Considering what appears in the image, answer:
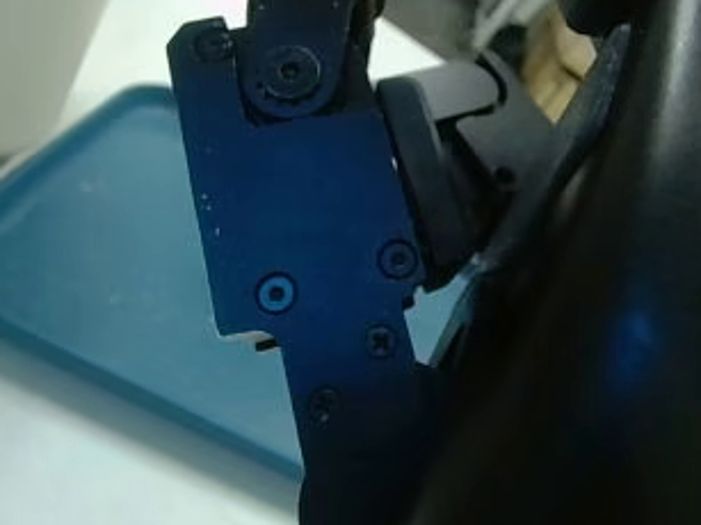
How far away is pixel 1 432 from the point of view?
0.20 meters

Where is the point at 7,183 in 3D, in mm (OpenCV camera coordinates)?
(-111, -27, 242)

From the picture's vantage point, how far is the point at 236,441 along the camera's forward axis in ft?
0.78

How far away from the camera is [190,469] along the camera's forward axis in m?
0.23

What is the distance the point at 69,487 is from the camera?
205 millimetres

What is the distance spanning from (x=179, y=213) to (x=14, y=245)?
6.3cm

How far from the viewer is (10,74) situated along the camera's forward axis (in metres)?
0.25

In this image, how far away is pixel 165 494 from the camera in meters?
0.22

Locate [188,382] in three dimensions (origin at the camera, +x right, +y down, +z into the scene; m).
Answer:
(-0.050, 0.037, 0.239)

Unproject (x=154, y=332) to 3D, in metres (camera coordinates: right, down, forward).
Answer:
(-0.063, 0.021, 0.244)

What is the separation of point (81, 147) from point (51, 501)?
0.13m

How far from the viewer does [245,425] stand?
0.24 meters

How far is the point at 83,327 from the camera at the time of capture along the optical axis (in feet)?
0.76

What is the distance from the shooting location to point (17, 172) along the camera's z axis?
0.25 meters
